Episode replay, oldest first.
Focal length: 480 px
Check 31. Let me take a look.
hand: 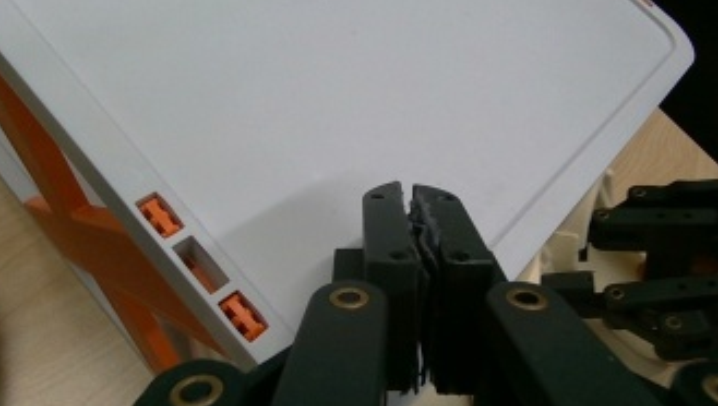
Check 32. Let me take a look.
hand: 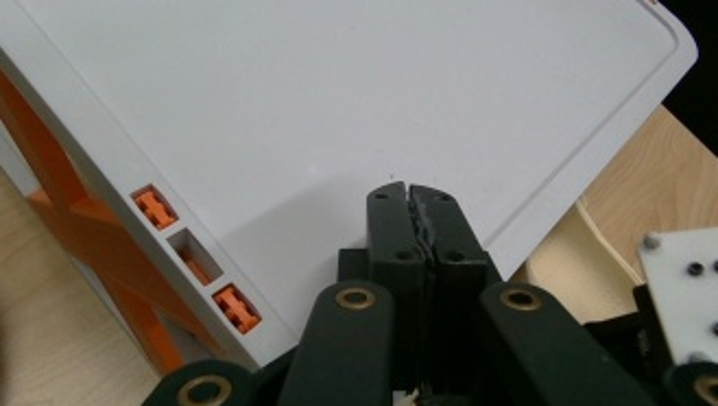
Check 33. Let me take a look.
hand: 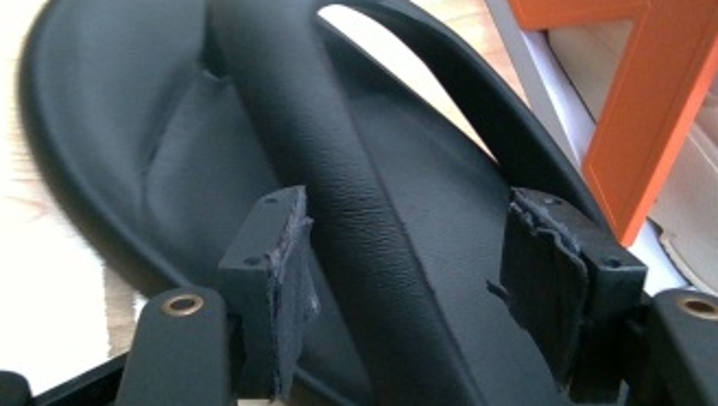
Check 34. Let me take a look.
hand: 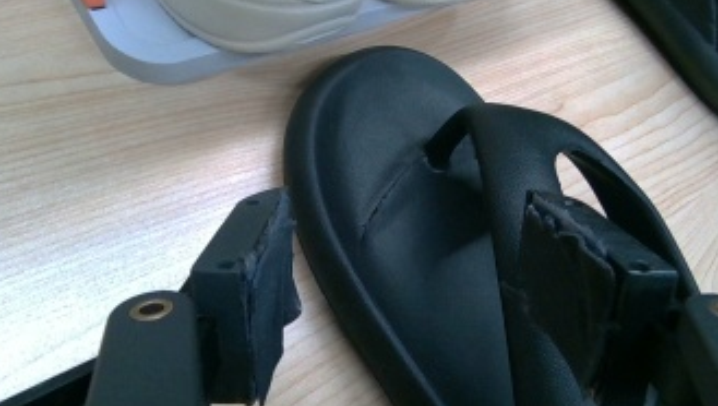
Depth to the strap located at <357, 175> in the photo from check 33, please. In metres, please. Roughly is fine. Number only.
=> 0.10
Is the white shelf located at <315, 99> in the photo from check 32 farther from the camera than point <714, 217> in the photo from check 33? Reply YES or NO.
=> NO
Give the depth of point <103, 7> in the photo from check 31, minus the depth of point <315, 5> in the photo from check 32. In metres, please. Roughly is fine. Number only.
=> -0.03
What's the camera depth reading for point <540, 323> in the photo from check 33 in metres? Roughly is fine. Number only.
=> 0.09
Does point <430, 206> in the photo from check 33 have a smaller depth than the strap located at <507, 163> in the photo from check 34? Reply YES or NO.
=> NO
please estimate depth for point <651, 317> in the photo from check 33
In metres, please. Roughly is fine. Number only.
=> 0.07
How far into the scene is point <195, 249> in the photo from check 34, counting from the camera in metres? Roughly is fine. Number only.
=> 0.16
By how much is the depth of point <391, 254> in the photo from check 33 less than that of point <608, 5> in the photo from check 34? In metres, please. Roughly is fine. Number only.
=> 0.23
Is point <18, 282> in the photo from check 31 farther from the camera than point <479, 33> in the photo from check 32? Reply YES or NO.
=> YES
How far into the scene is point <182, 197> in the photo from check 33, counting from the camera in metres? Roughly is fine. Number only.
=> 0.14
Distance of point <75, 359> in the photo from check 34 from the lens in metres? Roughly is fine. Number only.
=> 0.14
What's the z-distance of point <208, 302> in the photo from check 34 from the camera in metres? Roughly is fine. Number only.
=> 0.07
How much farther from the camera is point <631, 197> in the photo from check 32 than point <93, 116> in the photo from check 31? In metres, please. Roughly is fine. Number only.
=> 0.32
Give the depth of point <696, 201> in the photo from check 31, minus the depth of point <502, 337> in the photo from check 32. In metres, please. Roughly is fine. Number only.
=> 0.15
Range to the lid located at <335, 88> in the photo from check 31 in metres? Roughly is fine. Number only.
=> 0.13
